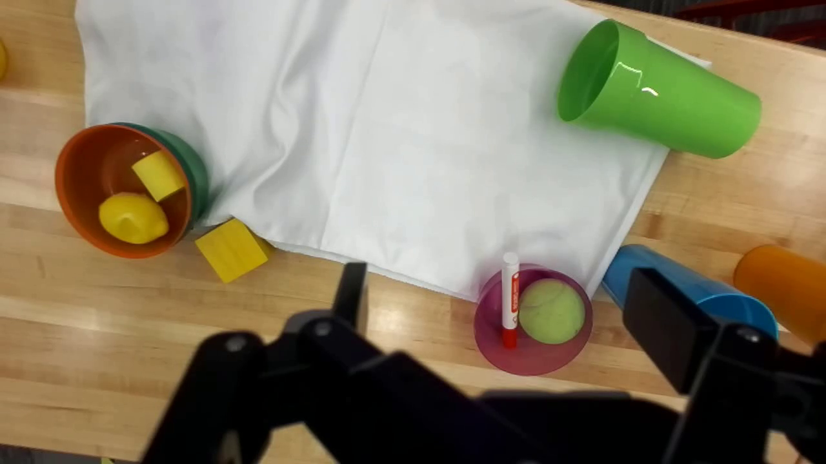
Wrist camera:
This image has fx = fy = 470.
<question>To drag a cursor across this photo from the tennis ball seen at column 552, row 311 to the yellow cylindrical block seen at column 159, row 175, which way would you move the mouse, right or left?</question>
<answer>left</answer>
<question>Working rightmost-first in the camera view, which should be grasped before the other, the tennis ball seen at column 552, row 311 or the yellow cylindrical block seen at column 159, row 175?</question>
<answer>the tennis ball</answer>
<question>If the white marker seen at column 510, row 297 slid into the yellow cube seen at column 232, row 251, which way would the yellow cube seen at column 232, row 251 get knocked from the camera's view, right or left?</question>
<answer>left</answer>
